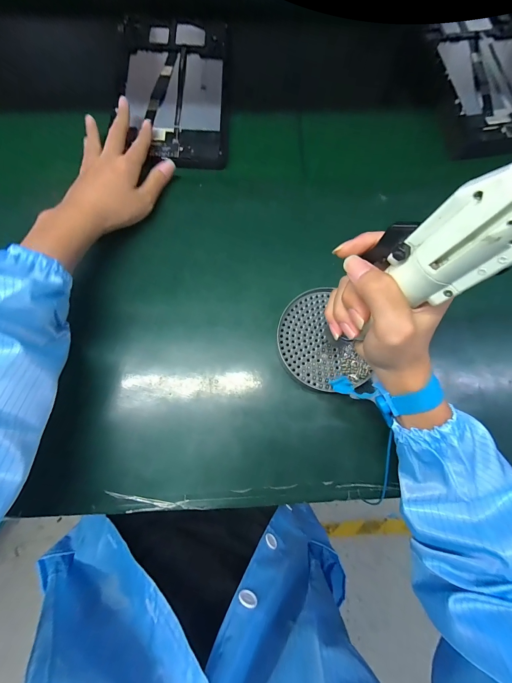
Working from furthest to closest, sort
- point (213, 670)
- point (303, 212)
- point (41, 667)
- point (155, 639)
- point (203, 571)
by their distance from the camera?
point (303, 212) → point (203, 571) → point (155, 639) → point (213, 670) → point (41, 667)

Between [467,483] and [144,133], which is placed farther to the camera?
[144,133]

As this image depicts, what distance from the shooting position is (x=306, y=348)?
31.5 cm

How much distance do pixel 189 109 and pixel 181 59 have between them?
0.091 metres

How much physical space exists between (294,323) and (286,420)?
10.7 cm

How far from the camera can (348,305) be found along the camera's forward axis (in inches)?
8.41

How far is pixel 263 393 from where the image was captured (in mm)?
313

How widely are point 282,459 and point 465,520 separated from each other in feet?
0.523

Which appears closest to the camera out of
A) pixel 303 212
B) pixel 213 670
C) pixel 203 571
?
pixel 213 670

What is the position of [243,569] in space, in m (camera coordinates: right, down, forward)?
(-0.015, 0.265, 0.333)

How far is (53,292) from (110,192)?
0.130 metres

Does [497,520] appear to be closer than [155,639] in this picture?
Yes

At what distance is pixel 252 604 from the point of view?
29.4 cm

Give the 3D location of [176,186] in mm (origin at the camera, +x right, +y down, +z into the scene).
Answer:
(-100, -194, 358)

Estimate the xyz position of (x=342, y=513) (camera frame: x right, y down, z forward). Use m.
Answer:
(0.289, 0.573, 0.955)

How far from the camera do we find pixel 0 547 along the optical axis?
926 millimetres

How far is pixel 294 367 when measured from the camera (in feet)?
1.015

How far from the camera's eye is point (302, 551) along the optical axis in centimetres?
43.0

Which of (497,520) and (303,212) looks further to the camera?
(303,212)

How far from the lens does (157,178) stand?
0.344m

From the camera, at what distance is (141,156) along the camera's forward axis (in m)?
0.341

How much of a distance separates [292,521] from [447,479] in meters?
0.317

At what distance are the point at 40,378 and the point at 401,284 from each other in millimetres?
283
